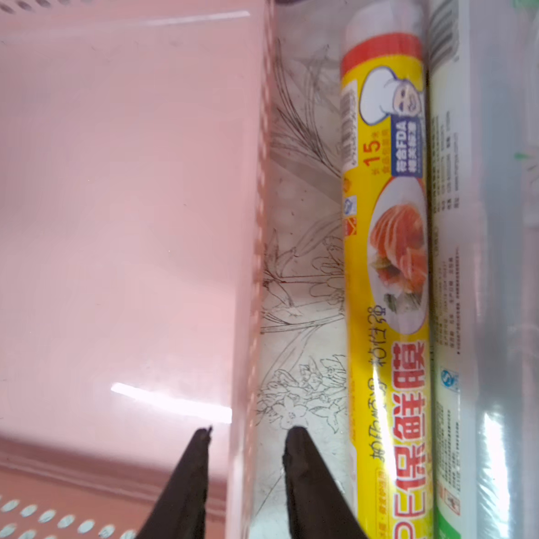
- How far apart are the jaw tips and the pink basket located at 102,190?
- 19.2 cm
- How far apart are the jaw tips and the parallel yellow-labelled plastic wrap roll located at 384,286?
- 9.3 cm
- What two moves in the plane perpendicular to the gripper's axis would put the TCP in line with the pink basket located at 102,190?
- 10.5 cm left, then 3.8 cm up
